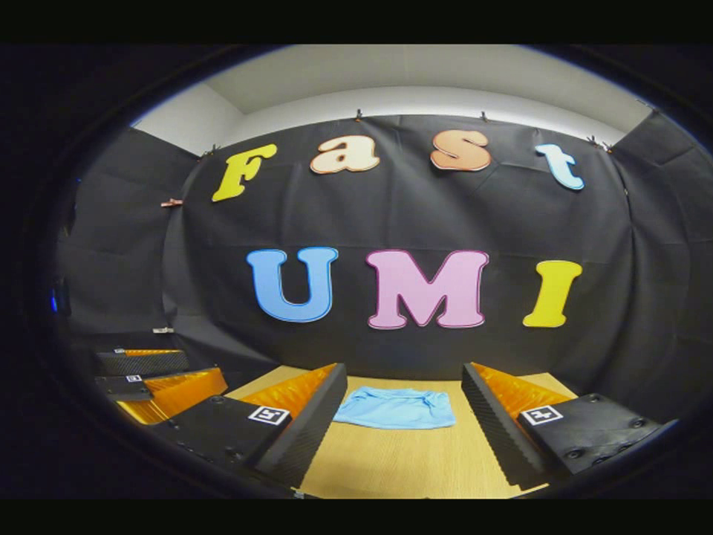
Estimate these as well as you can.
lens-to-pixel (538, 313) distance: 56.9 centimetres.
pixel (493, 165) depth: 55.1 centimetres.
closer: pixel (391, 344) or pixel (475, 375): Pixel (475, 375).
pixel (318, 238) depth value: 74.3 centimetres.
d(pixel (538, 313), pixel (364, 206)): 72.4 centimetres.
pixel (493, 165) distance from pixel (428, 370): 85.1 centimetres.
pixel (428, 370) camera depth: 70.6 centimetres.
